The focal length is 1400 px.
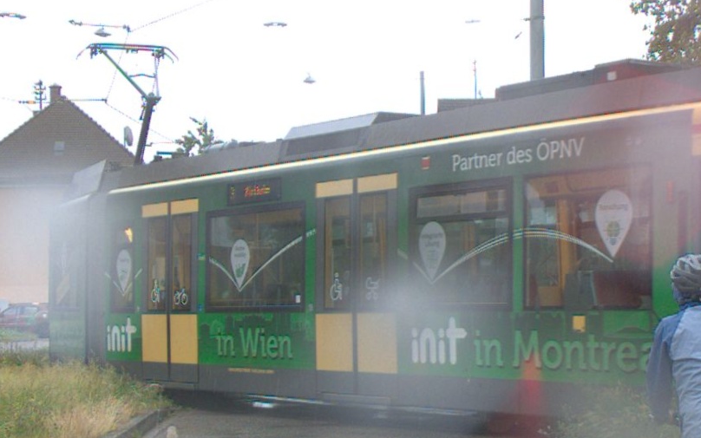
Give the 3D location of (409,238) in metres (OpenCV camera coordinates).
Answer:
(0.64, 0.20, 15.01)

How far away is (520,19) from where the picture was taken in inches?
1041

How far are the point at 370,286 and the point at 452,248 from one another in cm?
108

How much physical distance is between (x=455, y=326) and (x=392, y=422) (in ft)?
6.07

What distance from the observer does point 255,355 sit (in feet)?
57.5

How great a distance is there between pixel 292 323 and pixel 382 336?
1781 mm

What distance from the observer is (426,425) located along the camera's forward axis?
50.6 feet

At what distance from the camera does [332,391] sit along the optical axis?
16.2 meters

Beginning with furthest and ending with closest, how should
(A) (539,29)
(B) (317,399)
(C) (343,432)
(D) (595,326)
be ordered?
(A) (539,29) → (B) (317,399) → (C) (343,432) → (D) (595,326)

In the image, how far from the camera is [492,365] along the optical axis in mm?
13919

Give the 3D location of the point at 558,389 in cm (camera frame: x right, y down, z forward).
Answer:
(198, 155, 1324)

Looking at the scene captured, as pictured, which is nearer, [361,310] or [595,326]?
[595,326]

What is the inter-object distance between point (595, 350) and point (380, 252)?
10.9 ft

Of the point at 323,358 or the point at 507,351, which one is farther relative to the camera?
the point at 323,358

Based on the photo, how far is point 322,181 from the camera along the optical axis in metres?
16.5

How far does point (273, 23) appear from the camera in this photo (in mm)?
24255

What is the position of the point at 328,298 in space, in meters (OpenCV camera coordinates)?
(-0.26, 0.88, 16.30)

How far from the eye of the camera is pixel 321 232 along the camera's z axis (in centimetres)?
1654

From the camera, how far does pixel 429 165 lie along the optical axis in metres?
14.9

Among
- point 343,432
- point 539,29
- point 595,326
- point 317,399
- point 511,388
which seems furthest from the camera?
point 539,29

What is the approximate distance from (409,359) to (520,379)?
1748 millimetres

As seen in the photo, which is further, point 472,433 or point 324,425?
point 324,425

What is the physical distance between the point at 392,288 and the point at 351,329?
891 mm
